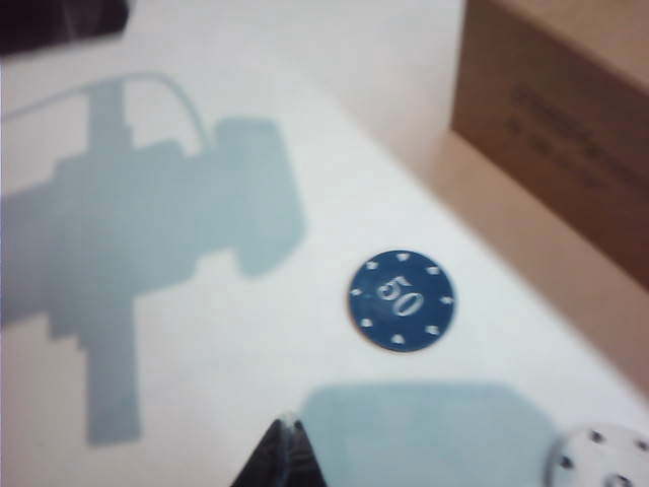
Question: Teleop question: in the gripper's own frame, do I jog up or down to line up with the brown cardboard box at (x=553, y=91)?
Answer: Up.

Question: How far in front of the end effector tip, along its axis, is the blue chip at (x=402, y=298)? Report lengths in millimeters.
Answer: 70 mm.

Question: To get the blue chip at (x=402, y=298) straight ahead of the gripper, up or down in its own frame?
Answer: Down.

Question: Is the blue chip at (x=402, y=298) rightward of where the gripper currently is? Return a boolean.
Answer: True

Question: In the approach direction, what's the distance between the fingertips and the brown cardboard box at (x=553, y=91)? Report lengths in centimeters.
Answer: 8.7 cm.

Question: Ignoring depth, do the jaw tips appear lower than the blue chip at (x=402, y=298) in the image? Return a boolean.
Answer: True.

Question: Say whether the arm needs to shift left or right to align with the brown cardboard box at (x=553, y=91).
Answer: Right.

